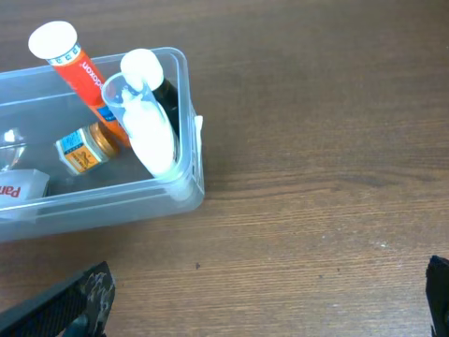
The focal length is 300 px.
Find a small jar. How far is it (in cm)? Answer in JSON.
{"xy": [88, 146], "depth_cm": 29.9}
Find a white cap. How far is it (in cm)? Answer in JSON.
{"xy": [52, 38], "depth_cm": 22.8}
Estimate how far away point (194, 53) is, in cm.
40.0
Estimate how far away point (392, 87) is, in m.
0.36
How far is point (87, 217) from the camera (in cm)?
27.8
